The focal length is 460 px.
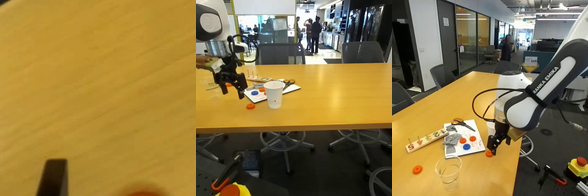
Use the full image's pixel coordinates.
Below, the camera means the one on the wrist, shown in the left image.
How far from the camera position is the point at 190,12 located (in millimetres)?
229

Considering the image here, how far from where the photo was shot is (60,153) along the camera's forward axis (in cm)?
25.6

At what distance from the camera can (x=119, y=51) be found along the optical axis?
0.236 metres

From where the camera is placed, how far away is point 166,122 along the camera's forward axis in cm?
24.8

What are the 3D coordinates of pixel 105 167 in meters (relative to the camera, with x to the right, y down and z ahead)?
(0.004, 0.039, 0.258)

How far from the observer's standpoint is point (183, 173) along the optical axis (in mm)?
259

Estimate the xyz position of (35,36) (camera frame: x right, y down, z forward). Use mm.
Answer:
(-31, -31, 234)

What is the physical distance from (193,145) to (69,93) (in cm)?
7.4

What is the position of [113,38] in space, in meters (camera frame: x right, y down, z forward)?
(0.008, -0.030, 0.234)

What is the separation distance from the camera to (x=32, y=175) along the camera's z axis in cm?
26.1

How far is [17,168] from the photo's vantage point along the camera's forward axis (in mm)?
259

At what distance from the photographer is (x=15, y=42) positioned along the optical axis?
0.771 feet

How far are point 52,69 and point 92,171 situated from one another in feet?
0.208

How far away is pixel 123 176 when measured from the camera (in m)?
0.260
